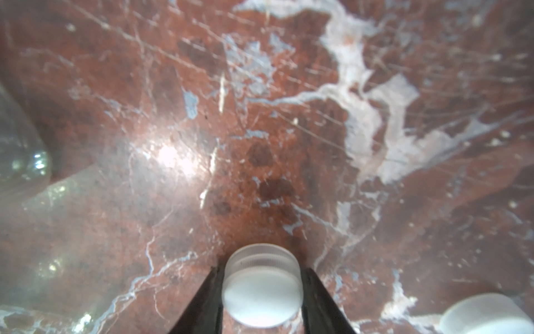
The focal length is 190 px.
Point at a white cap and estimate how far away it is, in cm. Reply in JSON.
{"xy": [262, 285], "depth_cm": 8.4}
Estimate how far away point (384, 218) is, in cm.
8.6
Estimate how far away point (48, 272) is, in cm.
9.9
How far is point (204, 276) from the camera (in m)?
0.101
